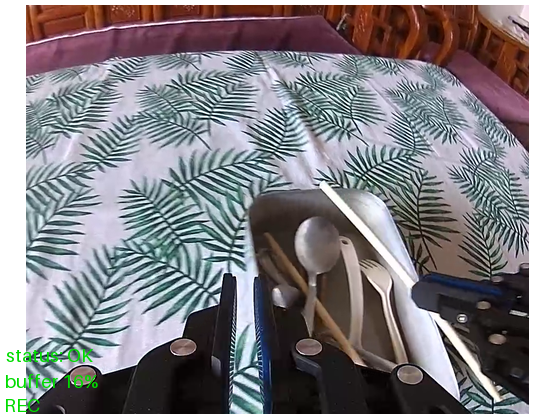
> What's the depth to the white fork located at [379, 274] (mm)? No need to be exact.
264
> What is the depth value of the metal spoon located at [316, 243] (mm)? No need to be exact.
270
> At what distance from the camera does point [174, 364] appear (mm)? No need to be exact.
72
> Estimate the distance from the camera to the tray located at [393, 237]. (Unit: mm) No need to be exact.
258
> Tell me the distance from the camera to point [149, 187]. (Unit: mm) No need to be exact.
319
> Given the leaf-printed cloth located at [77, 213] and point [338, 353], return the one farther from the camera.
leaf-printed cloth located at [77, 213]
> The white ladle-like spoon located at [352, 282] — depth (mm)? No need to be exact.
253
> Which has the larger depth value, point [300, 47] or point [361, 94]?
point [300, 47]
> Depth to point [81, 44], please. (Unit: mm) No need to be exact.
792
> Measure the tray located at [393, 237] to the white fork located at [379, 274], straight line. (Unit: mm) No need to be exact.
34
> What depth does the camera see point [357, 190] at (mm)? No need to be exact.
280
